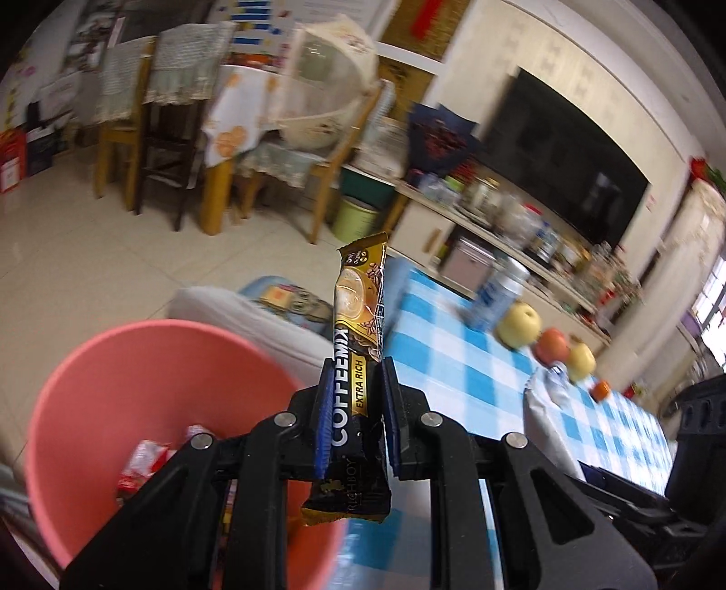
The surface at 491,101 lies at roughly 1.19 m from the camera.
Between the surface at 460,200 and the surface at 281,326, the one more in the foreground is the surface at 281,326.
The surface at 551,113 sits 1.06 m from the camera.
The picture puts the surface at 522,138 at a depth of 1.21 m.
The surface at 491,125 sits 1.23 m from the camera.
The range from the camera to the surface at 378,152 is 1.37 m.
